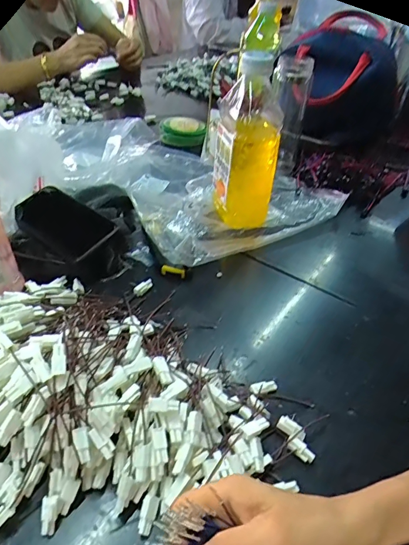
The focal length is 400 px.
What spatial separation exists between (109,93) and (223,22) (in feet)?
3.165

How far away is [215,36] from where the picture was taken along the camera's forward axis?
66.48 inches

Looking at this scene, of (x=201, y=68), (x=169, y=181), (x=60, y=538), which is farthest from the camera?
(x=201, y=68)

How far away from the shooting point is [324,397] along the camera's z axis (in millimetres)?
389

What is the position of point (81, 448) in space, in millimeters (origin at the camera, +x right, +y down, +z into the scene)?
(-91, 131, 299)

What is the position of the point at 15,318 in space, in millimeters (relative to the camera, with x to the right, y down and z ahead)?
(-166, 40, 353)

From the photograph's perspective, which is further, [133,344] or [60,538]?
[133,344]

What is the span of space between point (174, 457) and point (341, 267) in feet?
1.142

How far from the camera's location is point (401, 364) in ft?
1.410

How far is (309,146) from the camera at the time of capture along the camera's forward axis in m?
0.783

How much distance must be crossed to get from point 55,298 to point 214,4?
1.773m

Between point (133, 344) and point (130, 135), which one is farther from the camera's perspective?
point (130, 135)

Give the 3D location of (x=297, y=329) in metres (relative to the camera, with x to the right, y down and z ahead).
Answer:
(0.106, 0.066, 0.460)

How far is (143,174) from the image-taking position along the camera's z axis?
28.06 inches

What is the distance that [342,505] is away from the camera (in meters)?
0.263

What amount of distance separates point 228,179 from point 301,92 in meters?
0.270

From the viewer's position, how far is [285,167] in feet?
2.556

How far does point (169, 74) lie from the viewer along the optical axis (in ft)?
4.135

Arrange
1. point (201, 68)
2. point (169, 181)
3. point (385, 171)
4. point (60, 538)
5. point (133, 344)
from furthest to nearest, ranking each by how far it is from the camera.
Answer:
point (201, 68), point (385, 171), point (169, 181), point (133, 344), point (60, 538)

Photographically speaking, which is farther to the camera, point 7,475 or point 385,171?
point 385,171

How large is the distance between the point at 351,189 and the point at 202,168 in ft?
0.867

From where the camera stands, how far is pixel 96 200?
1.835 feet

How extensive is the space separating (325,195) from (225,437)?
457 millimetres
